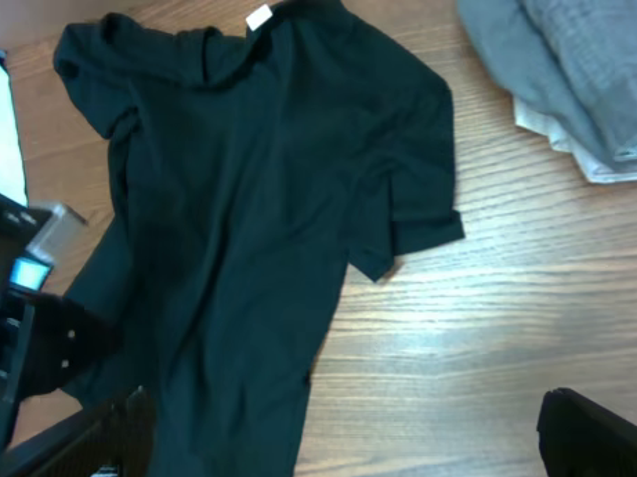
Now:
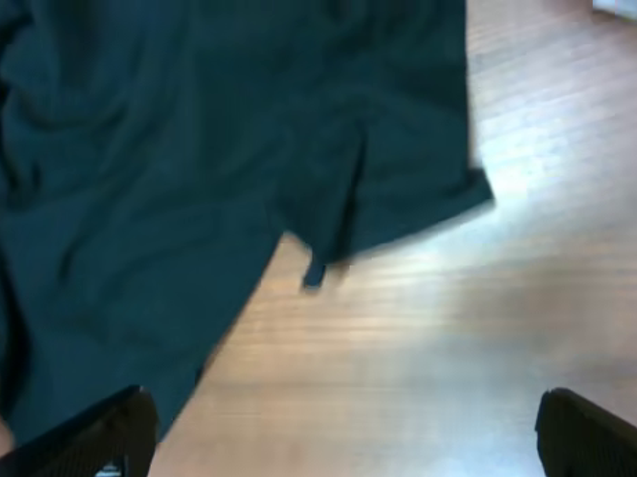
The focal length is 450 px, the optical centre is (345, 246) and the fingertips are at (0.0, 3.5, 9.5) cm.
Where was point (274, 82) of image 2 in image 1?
[330, 151]
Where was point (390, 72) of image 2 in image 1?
[406, 144]
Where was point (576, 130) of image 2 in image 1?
[507, 195]
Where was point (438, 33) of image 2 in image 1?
[437, 122]
